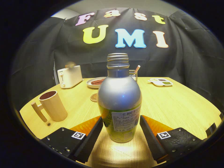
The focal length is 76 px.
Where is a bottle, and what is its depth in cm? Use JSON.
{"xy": [119, 100], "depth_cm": 8.4}
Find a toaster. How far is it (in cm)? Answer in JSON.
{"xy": [70, 76], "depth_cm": 46.5}
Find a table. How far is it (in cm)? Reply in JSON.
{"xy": [180, 105], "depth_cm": 22.4}
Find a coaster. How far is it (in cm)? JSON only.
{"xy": [94, 97], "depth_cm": 33.6}
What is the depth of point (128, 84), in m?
0.092
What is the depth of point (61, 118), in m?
0.182
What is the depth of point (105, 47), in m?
0.699
